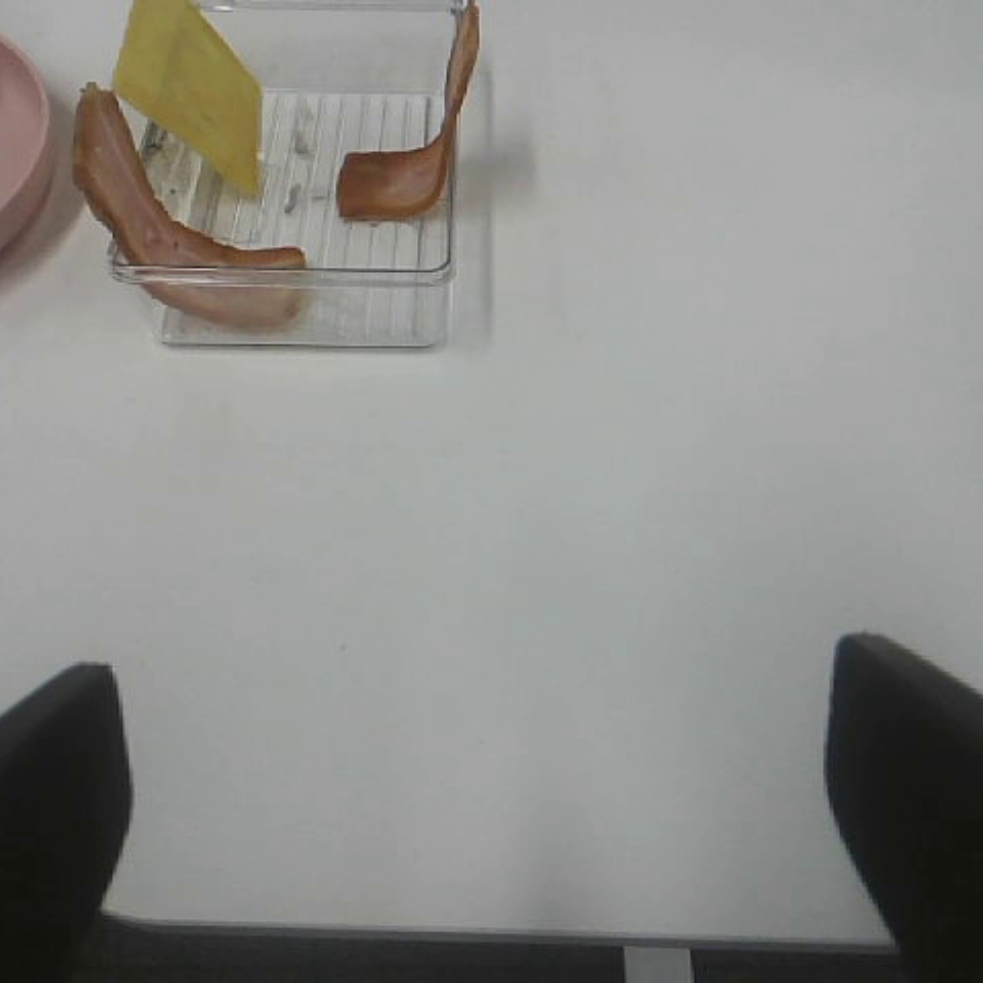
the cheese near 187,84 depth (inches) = 18
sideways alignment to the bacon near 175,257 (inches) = 4 to the left
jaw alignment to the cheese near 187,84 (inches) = 4 to the left; 2 up
